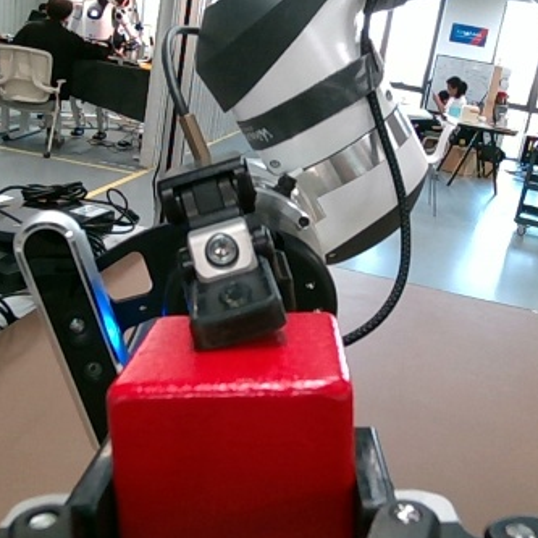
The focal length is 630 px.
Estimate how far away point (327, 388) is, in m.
0.121
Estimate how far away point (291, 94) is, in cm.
39.1
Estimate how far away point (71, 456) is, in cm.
63.5
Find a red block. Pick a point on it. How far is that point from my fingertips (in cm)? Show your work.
Where the fingertips would meet: pixel (243, 460), depth ≈ 16.4 cm
Red block: pixel (233, 438), depth ≈ 12.1 cm
Ahead = object depth − fingertip depth = 12.1 − 16.4 = -4.3 cm
Right of the fingertips ≈ 0.1 cm
Down from the fingertips ≈ -2.1 cm
Total distance = √(ahead² + right² + down²) = √((-4.3)² + 0.1² + (-2.1)²) = 4.8 cm
